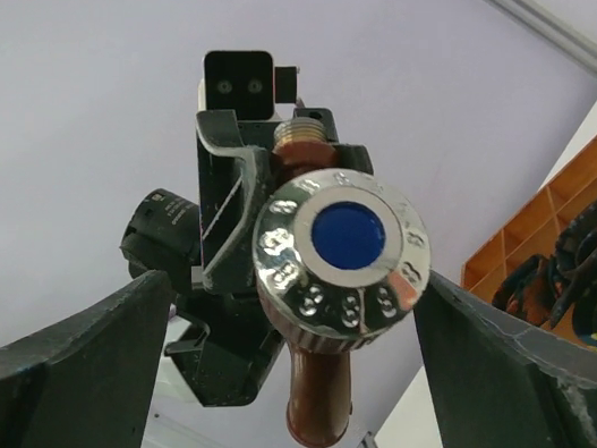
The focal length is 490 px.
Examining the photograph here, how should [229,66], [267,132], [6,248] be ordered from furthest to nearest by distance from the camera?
1. [6,248]
2. [229,66]
3. [267,132]

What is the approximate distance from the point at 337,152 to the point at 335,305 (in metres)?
0.083

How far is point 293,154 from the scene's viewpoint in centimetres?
16.2

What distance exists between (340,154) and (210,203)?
0.313 feet

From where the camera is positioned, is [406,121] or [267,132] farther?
[406,121]

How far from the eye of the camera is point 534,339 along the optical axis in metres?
0.091

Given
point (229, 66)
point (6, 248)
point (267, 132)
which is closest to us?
point (267, 132)

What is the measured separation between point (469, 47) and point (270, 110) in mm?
628

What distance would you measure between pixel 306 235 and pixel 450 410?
55 millimetres

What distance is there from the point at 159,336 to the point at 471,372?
8.2cm

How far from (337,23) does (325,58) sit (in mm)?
61

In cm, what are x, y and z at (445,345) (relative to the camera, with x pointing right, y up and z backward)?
(3.5, -2.9, -11.7)

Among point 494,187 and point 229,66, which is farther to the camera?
point 494,187

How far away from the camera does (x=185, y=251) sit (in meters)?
0.314

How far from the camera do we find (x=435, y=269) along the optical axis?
0.804 metres

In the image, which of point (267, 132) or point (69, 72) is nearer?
point (267, 132)

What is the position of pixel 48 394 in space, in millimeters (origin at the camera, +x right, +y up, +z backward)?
(-39, -27, -76)

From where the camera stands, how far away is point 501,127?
2.649 ft

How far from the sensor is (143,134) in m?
0.787

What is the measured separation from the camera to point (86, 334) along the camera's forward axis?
0.093 meters

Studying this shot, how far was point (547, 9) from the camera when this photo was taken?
78.2 centimetres

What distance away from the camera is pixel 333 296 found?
3.71 inches

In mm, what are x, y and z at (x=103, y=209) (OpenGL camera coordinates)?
(-314, 24, -784)
